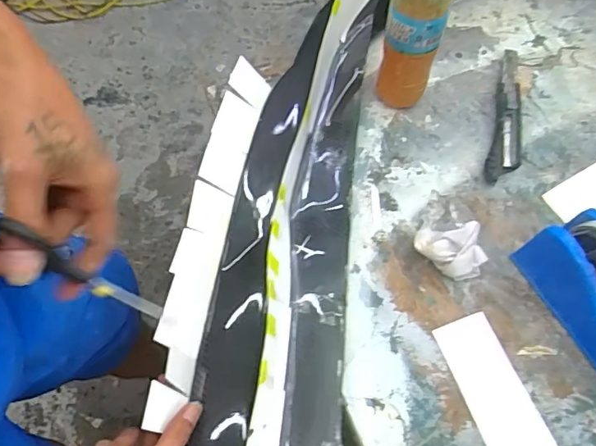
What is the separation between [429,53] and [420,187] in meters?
0.149

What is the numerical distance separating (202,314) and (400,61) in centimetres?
36.3

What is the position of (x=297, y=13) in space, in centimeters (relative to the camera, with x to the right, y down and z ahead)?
(-0.2, -72.5, 179.6)

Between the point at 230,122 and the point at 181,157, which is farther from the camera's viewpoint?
the point at 181,157

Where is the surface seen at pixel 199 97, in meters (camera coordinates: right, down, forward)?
(-0.309, -0.394, 1.630)

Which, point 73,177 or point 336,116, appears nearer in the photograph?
point 73,177

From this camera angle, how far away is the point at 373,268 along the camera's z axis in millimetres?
565

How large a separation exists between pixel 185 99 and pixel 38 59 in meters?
1.382

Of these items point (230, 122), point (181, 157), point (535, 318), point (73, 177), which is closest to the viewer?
point (73, 177)

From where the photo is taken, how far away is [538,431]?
0.485 meters

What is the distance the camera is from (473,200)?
0.599 meters

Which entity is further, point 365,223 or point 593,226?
point 365,223

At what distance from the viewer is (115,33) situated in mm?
1808

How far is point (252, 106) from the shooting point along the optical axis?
613mm

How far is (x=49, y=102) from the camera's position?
0.303 m

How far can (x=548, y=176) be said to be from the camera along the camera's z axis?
0.612 meters

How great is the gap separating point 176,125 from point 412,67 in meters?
1.132

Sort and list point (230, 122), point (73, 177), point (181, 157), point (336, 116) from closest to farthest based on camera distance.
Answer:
point (73, 177) → point (230, 122) → point (336, 116) → point (181, 157)

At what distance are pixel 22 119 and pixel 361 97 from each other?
0.452m

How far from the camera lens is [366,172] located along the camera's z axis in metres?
0.621

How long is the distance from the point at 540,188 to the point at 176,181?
3.611 ft

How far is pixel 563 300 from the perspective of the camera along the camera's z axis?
520 millimetres

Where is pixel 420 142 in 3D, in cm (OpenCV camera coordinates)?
(15.0, -9.9, 63.7)
